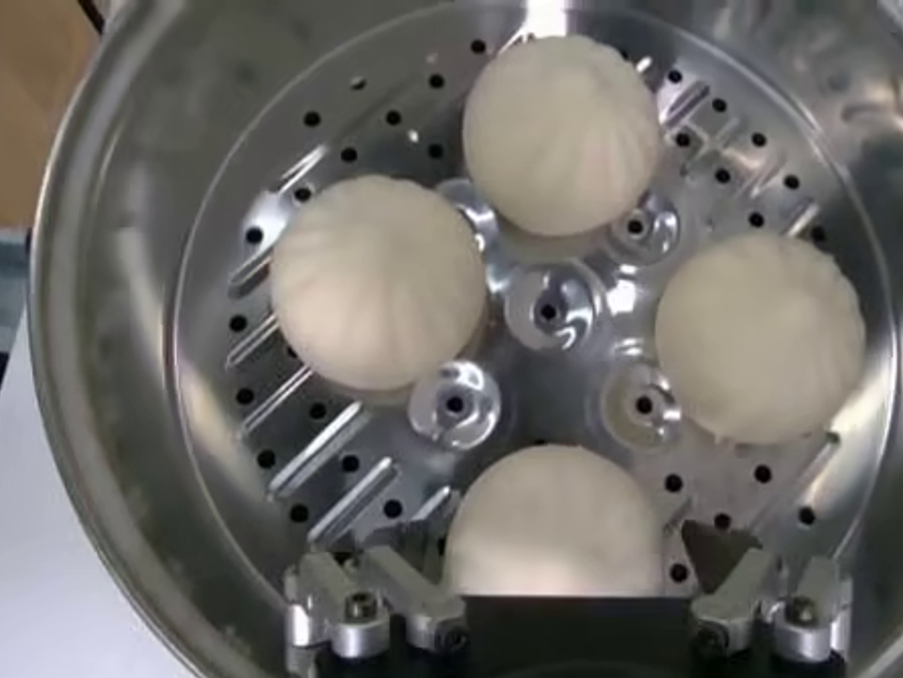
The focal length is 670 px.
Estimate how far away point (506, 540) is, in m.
0.234
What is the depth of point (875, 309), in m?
0.258
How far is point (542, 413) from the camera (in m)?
0.253
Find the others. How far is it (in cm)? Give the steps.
Position in the image: (378, 281)
Endpoints: (301, 358), (451, 207)
Size in pixels = sqrt((451 - 301)**2 + (358 - 207)**2) = 213 px
Actual size ~ 7.2 cm
Distance = focal length * actual size / size in pixels = 670 * 7.2 / 213 = 22.6 cm
